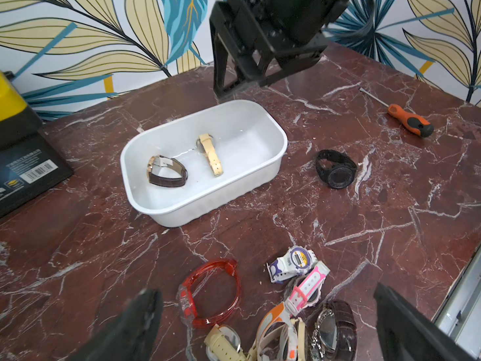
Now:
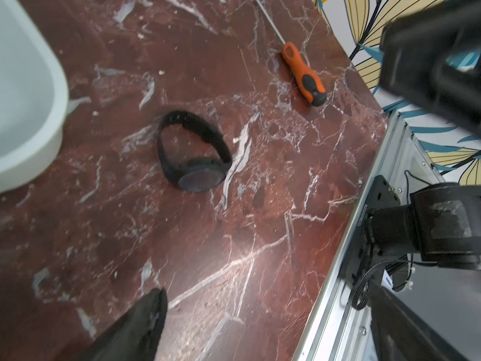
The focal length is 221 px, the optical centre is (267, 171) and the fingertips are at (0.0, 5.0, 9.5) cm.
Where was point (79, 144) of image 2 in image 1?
[284, 169]
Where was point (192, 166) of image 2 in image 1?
[334, 167]
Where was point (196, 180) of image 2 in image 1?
[337, 176]
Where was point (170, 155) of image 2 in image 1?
[323, 166]
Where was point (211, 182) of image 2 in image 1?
[346, 181]
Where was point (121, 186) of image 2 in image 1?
[301, 185]
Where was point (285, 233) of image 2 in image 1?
[411, 220]
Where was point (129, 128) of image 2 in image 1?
[302, 162]
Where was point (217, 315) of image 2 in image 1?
[360, 257]
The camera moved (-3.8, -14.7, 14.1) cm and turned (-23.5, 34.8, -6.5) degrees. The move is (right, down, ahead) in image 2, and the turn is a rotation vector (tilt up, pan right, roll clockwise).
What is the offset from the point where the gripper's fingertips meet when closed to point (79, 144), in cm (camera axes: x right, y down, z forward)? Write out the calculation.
Match in image 1: (284, 169)
Lens distortion: small
With the camera's turn undone = (284, 169) rotated by (23.5, -34.8, 6.5) degrees = (136, 54)
Shift in y = 54 - 144 = -90 px
Pixels from centre = 54 - 171 = -117 px
Depth = (focal length × move down - pixels from centre × move ahead) / shift = (221 × (-14.7) - (-117) × 14.1) / (-90) = (-3248.7 - (-1649.7)) / (-90) = -1599 / (-90) = 17.8 cm
Right of the camera ≈ -15.2 cm
Down from the camera ≈ -2.0 cm
From the fingertips = (right, down, depth) - fingertips = (-15.2, -2.0, 17.8) - (0.0, 5.0, 9.5) = (-15.2, -7.0, 8.3) cm
Would the fingertips close on that exact spot? no
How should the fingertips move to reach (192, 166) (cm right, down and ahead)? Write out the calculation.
Match in image 1: (334, 167)
Lens distortion: small
With the camera's turn undone = (334, 167) rotated by (23.5, -34.8, 6.5) degrees = (199, 67)
Shift in y = 67 - 166 = -99 px
Pixels from centre = 67 - 171 = -104 px
Depth = (focal length × move down - pixels from centre × move ahead) / shift = (221 × (-14.7) - (-104) × 14.1) / (-99) = (-3248.7 - (-1466.4)) / (-99) = -1782.3 / (-99) = 18.0 cm
Right of the camera = (x - centre x) × depth / focal length = (192 - 267) × 18.0 / 221 = -6.1 cm
Down from the camera = (y - centre y) × depth / focal length = (166 - 171) × 18.0 / 221 = -0.4 cm
From the fingertips = (right, down, depth) - fingertips = (-6.1, -0.4, 18.0) - (0.0, 5.0, 9.5) = (-6.1, -5.4, 8.5) cm
Would the fingertips close on that exact spot? no
